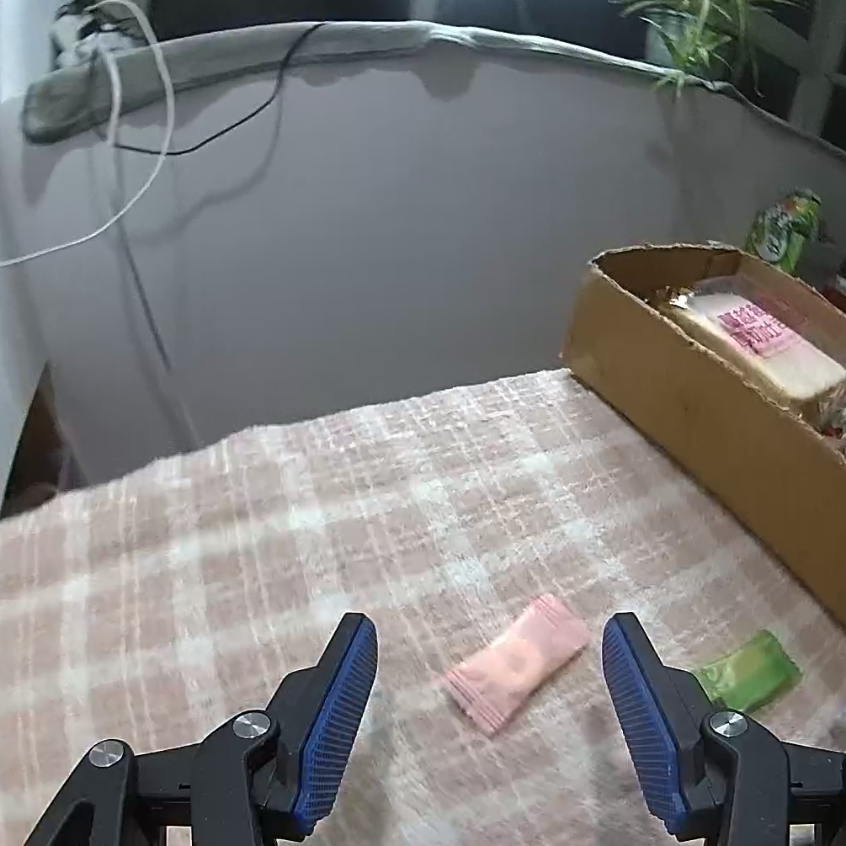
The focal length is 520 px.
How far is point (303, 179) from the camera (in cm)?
44.3
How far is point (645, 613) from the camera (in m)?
0.17
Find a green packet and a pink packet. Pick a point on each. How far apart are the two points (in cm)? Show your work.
Green packet: pixel (749, 673), depth ≈ 15.5 cm
Pink packet: pixel (518, 673), depth ≈ 14.8 cm
Gap in the image plane ≈ 8.2 cm
Depth gap = 15.5 - 14.8 = 0.7 cm
Straight-line distance = √(gap in the image plane² + depth gap²) = √(8.2² + 0.7²) = 8.2 cm
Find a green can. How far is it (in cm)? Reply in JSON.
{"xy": [787, 226], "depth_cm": 70.2}
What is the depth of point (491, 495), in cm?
19.9
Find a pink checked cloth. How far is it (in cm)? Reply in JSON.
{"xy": [206, 571], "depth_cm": 15.6}
